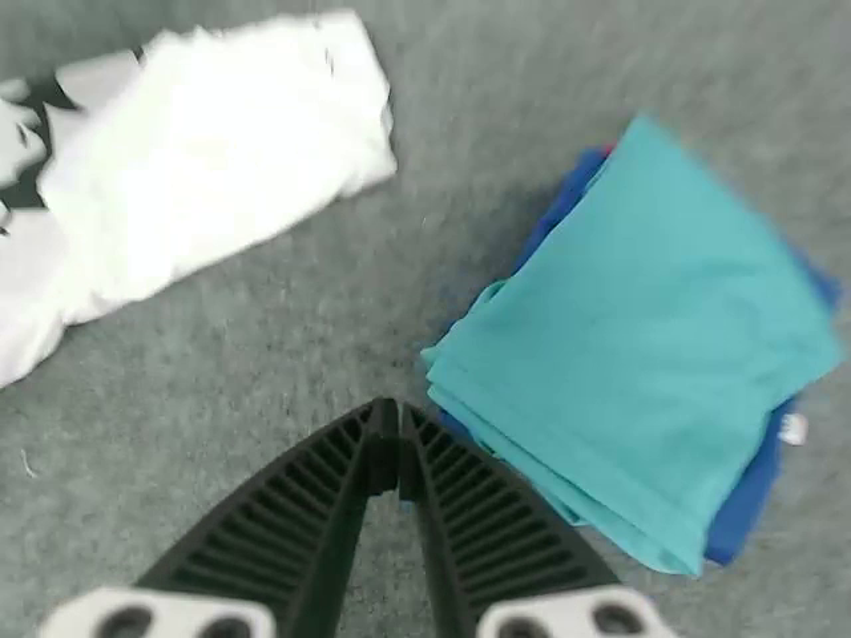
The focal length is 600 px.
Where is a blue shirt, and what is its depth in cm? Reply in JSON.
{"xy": [742, 508], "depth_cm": 24.4}
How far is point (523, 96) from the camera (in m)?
0.333
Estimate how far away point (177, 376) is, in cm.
28.0
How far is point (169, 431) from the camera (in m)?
0.276
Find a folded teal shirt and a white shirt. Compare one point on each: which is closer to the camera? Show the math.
Folded teal shirt: at (652, 334), depth ≈ 25.2 cm
White shirt: at (201, 174), depth ≈ 29.9 cm
Compare the depths: 25.2 < 29.9
Answer: folded teal shirt
